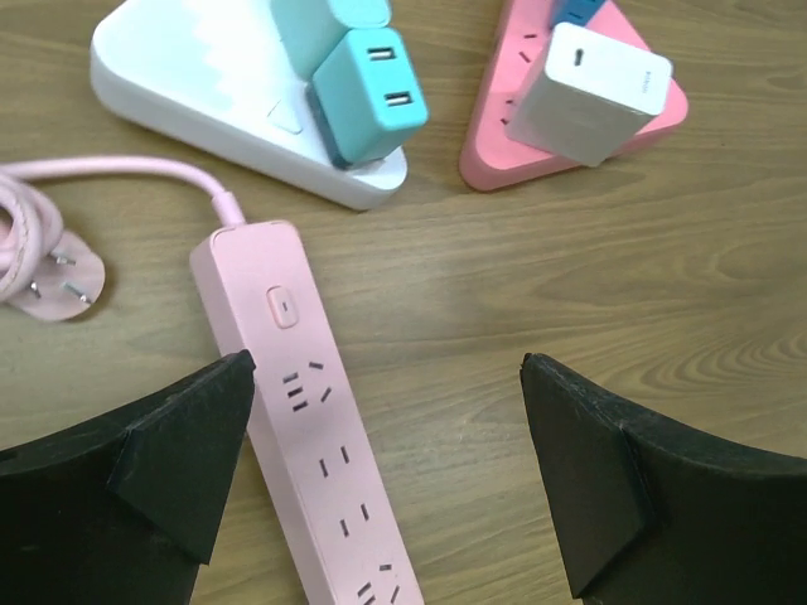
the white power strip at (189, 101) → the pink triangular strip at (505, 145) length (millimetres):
151
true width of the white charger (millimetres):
54
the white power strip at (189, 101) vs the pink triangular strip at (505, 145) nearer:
white power strip
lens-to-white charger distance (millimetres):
206
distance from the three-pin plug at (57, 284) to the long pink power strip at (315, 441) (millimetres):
124
